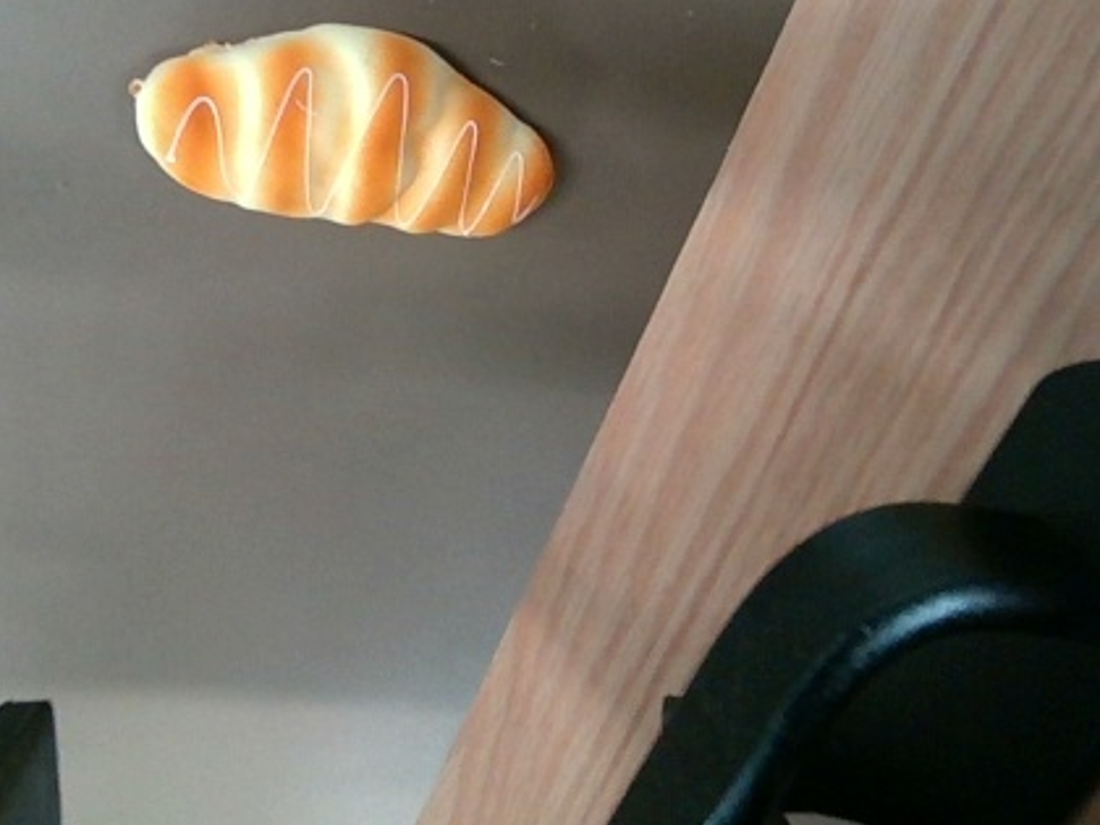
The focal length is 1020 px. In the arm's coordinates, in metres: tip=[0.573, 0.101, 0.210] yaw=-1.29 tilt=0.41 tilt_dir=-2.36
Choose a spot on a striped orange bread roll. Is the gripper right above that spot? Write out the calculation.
Striped orange bread roll: at (349, 127)
Going straight down, the gripper lands at: (255, 192)
Offset right in the picture ≈ 0.028 m
Offset up in the picture ≈ 0.032 m
Picture right, in the arm's axes = (cos(yaw), sin(yaw)) = (cos(-1.29), sin(-1.29)) = (0.277, -0.961)
Picture up, in the arm's axes = (-sin(yaw), cos(yaw)) = (0.961, 0.277)
Move = offset right × picture right + offset up × picture up = 0.028 × (0.277, -0.961) + 0.032 × (0.961, 0.277) = (0.039, -0.018) m
Goal = tip + move = (0.573, 0.101) + (0.039, -0.018) = (0.612, 0.083) m
Length of the move = √(0.039² + (-0.018)²) = 0.043 m
Lined up (within 0.02 m)? 0.043 ≥ 0.02, so no
